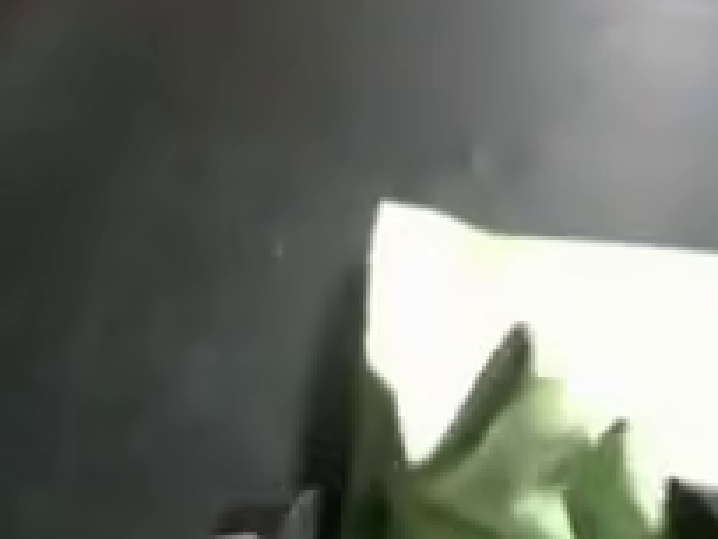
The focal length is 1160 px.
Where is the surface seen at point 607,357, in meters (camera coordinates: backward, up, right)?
(-0.280, -0.021, 0.061)

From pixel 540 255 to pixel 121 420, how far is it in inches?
4.69

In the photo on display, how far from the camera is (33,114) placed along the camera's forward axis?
359 millimetres

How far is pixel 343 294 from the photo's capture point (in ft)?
0.989

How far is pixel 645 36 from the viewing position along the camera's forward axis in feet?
1.565

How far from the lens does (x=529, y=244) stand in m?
0.311

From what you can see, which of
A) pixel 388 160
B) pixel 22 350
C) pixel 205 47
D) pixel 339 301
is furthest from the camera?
pixel 205 47

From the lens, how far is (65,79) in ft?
1.254

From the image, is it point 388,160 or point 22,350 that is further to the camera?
point 388,160

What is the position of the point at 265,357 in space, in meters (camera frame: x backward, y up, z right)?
(-0.277, -0.021, -0.021)

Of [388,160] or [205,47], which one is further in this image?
[205,47]

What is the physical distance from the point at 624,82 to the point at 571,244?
14.5cm

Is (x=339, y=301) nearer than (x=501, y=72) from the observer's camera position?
Yes

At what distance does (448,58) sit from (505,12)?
59 mm

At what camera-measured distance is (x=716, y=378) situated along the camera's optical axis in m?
0.279

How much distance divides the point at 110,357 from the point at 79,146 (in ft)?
0.322

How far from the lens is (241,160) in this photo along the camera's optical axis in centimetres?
35.3

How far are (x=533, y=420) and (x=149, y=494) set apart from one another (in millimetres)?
81

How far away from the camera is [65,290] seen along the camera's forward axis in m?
0.289

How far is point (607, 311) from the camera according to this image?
294 mm

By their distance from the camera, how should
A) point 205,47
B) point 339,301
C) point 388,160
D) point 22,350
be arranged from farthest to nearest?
point 205,47 > point 388,160 > point 339,301 > point 22,350

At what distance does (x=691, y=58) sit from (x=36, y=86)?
0.843ft

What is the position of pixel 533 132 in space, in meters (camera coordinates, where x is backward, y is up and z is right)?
(-0.393, 0.047, 0.060)
